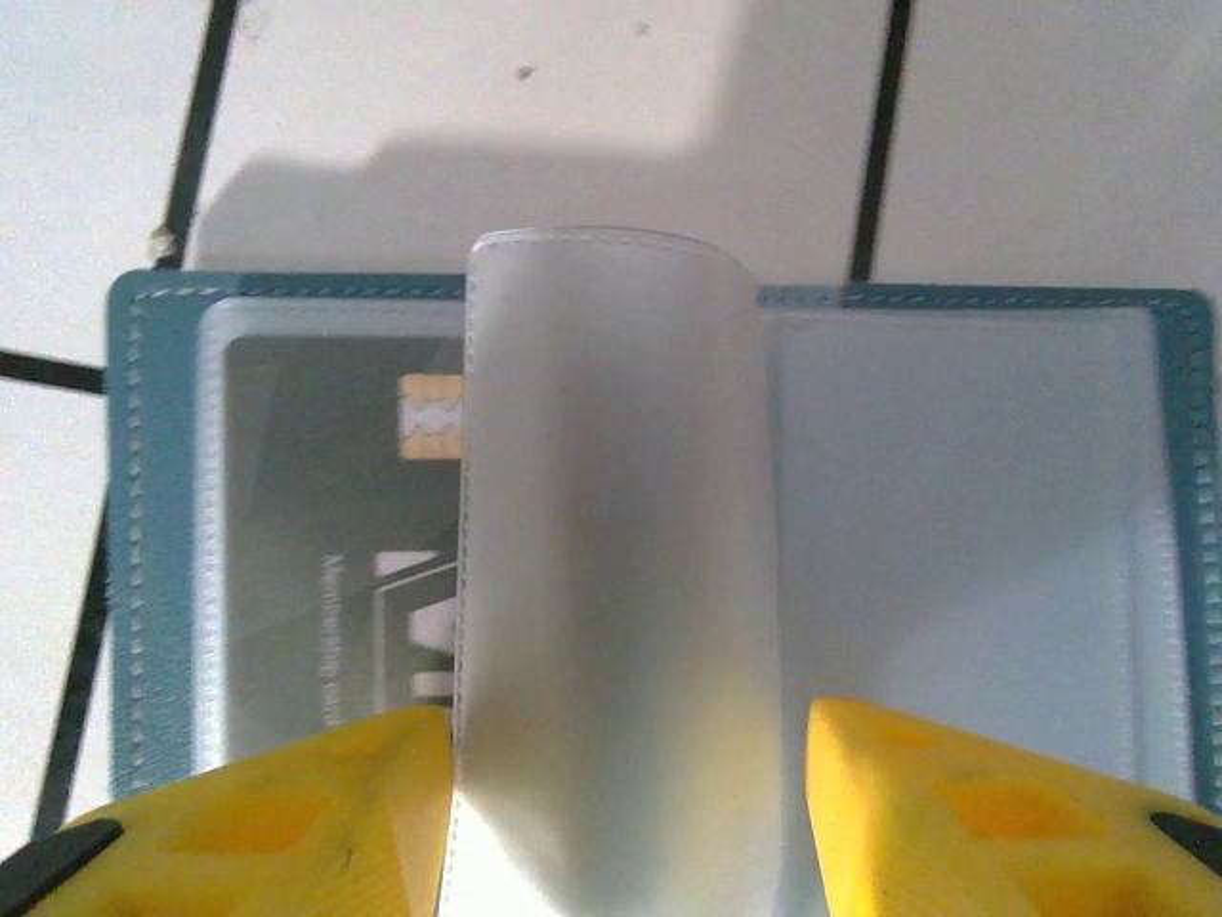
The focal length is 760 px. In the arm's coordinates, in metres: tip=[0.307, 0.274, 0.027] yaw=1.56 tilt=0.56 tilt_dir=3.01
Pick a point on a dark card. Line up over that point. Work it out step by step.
Dark card: at (335, 554)
Spot straight below the gripper: (626, 740)
Error right in the picture ≈ -0.037 m
Error up in the picture ≈ 0.025 m
Picture right, in the arm's axes = (cos(yaw), sin(yaw)) = (cos(1.56), sin(1.56)) = (0.011, 1.000)
Picture up, in the arm's axes = (-sin(yaw), cos(yaw)) = (-1.000, 0.011)
Move = error right × picture right + error up × picture up = -0.037 × (0.011, 1.000) + 0.025 × (-1.000, 0.011) = (-0.025, -0.037) m
Target = tip + move = (0.307, 0.274) + (-0.025, -0.037) = (0.282, 0.237) m
Distance to move = √((-0.025)² + (-0.037)²) = 0.045 m
Lined up before the move (within 0.02 m)? 0.045 ≥ 0.02, so no
